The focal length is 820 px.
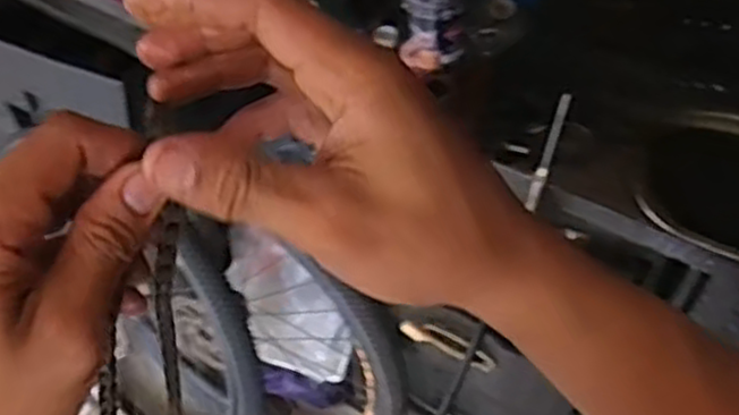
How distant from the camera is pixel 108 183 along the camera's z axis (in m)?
0.269

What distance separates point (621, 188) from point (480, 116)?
5.50 inches

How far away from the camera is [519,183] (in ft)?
2.502

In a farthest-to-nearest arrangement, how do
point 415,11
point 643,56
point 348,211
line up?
1. point 643,56
2. point 415,11
3. point 348,211

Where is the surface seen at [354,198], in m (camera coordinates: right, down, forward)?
(-0.005, -0.003, 0.259)

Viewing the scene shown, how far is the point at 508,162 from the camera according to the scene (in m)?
0.782

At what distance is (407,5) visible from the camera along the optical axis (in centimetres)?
74.6

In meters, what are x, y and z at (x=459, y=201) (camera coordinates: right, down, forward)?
(0.028, -0.002, 0.264)

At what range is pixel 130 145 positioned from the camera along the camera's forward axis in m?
0.279

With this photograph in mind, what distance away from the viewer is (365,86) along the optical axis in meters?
0.262

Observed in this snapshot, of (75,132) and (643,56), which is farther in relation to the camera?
(643,56)

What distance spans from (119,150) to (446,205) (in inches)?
4.42

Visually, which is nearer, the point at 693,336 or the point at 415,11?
the point at 693,336

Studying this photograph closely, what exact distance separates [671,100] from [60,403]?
70.7 cm

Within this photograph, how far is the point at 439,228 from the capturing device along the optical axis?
0.263 meters

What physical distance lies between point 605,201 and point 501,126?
115 mm

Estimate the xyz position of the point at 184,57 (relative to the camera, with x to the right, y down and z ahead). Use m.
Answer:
(-0.069, -0.056, 0.299)

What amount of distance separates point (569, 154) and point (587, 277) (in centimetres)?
50.5

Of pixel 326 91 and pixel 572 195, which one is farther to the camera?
pixel 572 195

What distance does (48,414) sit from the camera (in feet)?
0.819

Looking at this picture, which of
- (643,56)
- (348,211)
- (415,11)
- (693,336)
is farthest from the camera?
(643,56)

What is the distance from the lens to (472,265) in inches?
10.63

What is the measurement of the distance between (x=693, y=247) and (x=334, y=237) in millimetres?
543
